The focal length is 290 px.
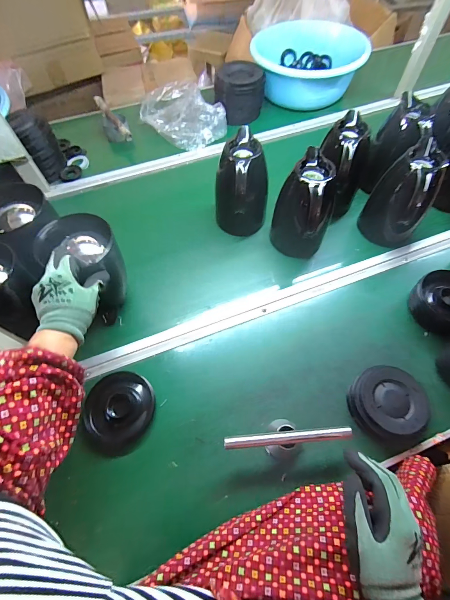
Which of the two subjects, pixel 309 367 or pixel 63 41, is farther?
pixel 63 41

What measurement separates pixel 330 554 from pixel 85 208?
0.950 m

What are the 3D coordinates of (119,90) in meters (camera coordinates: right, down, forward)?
(-0.500, -0.994, 1.402)

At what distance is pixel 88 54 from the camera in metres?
1.301

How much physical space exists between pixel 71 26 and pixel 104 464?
1.614m

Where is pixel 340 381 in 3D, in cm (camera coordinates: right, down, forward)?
(21.8, 15.5, 56.0)

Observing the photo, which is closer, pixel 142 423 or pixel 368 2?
pixel 142 423

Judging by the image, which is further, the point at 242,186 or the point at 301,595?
the point at 242,186

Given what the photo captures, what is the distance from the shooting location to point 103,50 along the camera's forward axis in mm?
1434

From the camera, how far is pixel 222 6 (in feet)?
6.780

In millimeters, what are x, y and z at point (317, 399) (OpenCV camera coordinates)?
(171, 183, 543)

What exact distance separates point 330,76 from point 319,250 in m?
0.630

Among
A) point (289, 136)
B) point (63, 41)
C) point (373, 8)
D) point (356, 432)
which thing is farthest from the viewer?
point (373, 8)

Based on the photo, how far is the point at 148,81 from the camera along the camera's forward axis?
4.518 feet

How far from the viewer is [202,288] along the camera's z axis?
2.241 ft

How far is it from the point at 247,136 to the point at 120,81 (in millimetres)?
1189

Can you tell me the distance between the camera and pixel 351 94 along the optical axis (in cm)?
109.7

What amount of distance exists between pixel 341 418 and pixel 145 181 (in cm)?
81.3

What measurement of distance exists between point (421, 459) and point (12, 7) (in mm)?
1809

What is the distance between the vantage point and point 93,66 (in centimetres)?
134.3

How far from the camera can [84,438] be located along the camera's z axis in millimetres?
512

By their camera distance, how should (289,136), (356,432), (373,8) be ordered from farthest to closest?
(373,8)
(289,136)
(356,432)

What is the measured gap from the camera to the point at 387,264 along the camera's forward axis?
0.700 m
